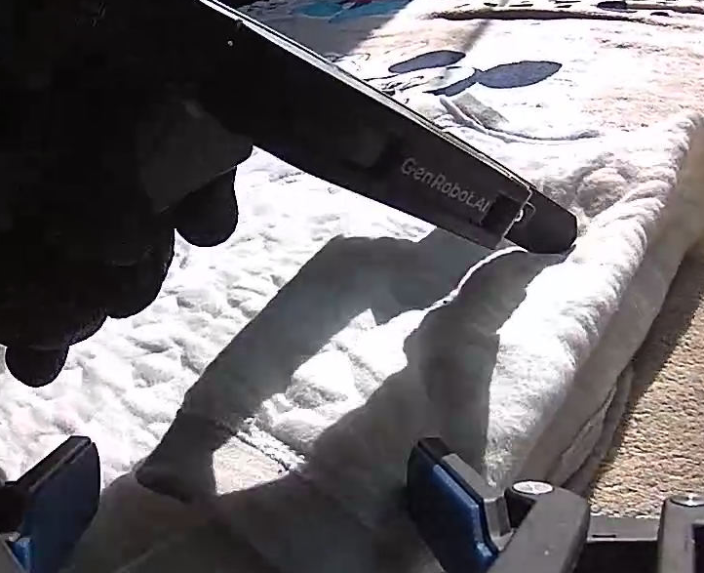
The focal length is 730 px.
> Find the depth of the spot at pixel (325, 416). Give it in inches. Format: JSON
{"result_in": 6.7}
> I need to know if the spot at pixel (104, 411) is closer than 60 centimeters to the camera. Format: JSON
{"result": true}
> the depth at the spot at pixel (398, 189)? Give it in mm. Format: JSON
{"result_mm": 164}
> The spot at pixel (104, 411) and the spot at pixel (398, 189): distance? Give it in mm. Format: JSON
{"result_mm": 131}
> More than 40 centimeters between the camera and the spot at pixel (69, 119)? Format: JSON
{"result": false}
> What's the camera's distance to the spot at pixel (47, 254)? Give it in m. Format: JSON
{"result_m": 0.172}
